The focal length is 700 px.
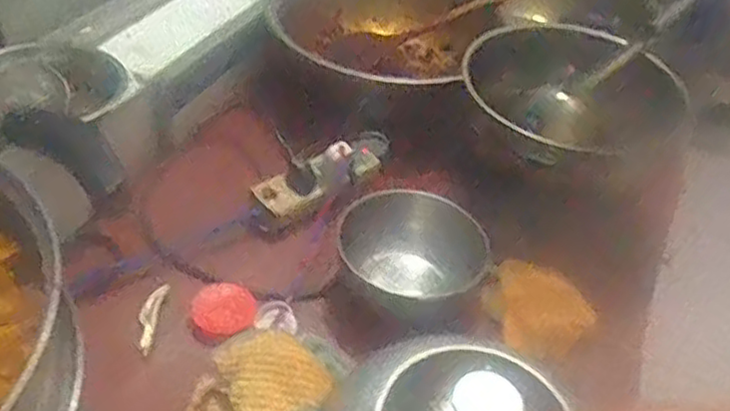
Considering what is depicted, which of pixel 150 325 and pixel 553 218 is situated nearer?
pixel 150 325

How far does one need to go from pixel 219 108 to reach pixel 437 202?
1.115 ft

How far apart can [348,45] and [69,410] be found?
3.154 ft

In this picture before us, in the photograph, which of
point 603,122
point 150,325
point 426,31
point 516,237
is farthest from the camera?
point 426,31

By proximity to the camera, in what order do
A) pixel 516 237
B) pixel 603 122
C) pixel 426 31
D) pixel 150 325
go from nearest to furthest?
pixel 150 325 < pixel 603 122 < pixel 516 237 < pixel 426 31

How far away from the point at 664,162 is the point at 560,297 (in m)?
0.181

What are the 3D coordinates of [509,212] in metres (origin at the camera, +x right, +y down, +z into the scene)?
(0.176, 0.009, 0.847)

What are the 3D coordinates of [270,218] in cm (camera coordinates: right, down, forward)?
(-10.5, 1.5, 77.7)

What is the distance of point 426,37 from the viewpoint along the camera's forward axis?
1.142 meters

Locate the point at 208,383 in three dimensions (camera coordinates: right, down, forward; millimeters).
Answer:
(-140, 160, 625)

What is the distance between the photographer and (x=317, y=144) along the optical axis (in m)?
0.873

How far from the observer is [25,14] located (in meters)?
0.776

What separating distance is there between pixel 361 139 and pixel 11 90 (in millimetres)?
406

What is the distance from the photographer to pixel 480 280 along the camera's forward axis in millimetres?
739

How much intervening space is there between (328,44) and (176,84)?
0.407 m

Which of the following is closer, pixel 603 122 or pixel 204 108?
pixel 603 122

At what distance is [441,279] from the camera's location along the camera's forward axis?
0.765 meters

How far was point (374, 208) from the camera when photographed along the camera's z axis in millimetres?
772

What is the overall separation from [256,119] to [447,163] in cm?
26.1

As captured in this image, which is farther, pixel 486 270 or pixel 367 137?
pixel 367 137

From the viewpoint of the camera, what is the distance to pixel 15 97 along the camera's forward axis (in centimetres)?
75.0

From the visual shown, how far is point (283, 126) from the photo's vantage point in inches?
36.27

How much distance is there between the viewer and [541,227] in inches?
32.69
